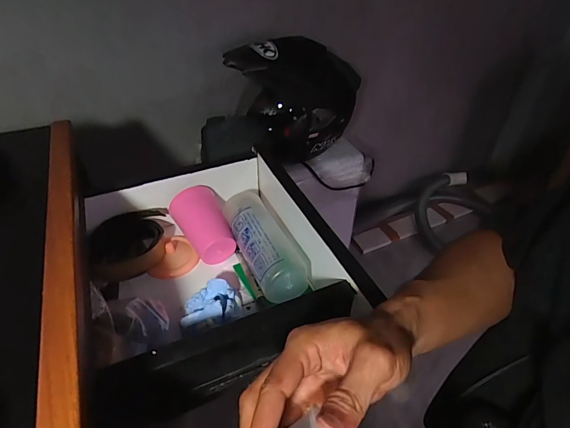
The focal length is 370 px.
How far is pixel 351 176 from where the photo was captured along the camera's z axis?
3.236ft

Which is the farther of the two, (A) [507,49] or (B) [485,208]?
(B) [485,208]

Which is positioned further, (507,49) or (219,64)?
(507,49)

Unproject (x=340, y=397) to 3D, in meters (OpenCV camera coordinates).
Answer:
(0.034, 0.112, 0.228)

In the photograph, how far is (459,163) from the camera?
1586mm

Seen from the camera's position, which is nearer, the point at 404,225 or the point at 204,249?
the point at 204,249

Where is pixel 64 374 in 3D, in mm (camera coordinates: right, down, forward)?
(-144, 105, 241)

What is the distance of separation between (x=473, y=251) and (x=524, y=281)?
0.06 meters

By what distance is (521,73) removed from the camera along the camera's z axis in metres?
1.36

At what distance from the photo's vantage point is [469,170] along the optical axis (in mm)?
1615

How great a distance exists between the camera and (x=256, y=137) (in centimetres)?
87.3

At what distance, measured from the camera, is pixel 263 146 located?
872 millimetres

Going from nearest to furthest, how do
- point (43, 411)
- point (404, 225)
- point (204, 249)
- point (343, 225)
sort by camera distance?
point (43, 411), point (204, 249), point (343, 225), point (404, 225)

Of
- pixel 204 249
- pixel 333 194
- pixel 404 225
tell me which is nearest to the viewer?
pixel 204 249

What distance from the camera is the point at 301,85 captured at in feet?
2.69

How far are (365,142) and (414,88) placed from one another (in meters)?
0.25

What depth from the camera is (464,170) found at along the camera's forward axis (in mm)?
1611

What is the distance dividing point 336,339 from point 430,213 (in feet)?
4.59

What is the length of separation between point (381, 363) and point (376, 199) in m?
1.37

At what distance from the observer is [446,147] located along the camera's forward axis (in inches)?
58.92

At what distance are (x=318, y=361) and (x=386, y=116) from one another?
3.594 ft

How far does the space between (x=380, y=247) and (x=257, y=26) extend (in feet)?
2.97

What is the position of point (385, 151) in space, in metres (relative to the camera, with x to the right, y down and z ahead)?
(0.378, -0.233, 1.387)
